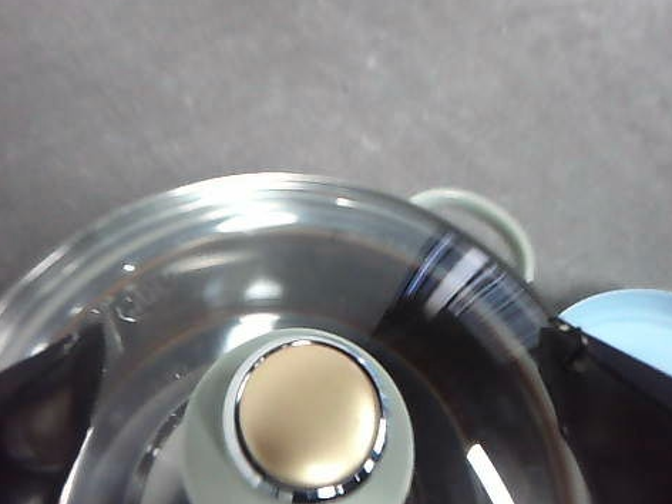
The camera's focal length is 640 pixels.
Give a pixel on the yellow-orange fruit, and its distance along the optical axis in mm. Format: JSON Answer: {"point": null, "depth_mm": null}
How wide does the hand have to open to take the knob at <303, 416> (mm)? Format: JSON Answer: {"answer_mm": 39}
